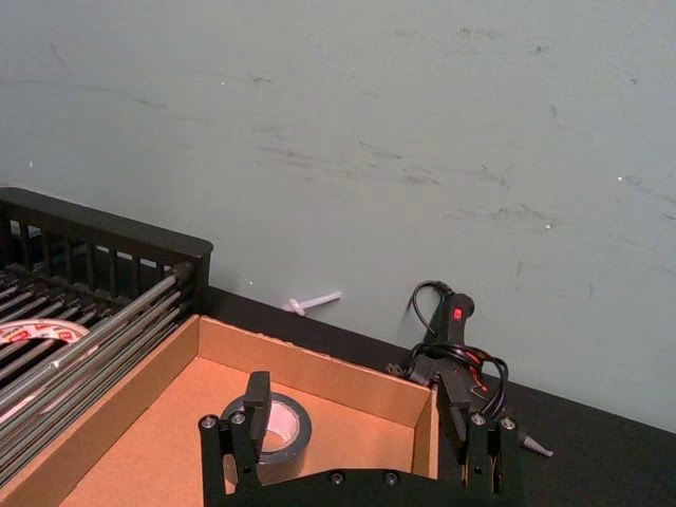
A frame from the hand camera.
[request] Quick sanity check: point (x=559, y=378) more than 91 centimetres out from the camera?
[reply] No
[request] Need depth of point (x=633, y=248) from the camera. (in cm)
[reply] Roughly 34.0 centimetres
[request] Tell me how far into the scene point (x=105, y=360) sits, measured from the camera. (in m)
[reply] Roughly 0.257 metres
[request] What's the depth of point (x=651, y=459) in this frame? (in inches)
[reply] Roughly 13.4 inches
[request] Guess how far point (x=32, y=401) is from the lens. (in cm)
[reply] Roughly 20.6 centimetres
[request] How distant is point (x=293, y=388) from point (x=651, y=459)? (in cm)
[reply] Roughly 30.0 centimetres
